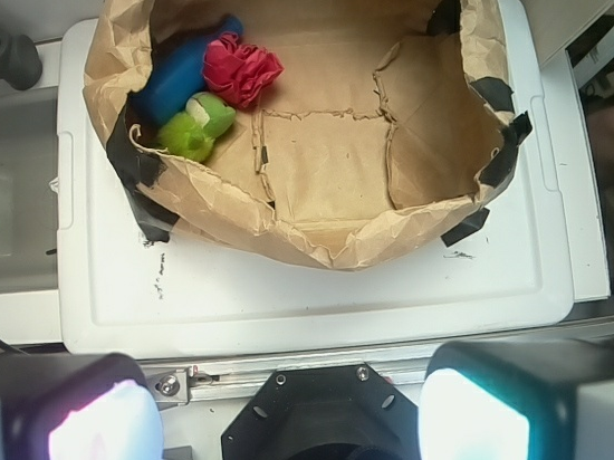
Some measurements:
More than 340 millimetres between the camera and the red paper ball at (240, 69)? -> No.
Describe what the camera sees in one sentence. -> An open brown paper bag or box patched with black tape sits on a white plastic lid, holding a few colorful items, with parts of the gripper visible along the bottom edge.
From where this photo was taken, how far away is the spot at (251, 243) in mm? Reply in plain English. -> The camera is 182 millimetres from the spot at (251, 243).
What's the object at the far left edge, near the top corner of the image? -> a dark grey rounded object, not clearly identifiable
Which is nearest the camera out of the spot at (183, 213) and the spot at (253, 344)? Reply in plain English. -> The spot at (183, 213) is nearer the lens.
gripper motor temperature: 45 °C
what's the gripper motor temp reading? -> 45 °C
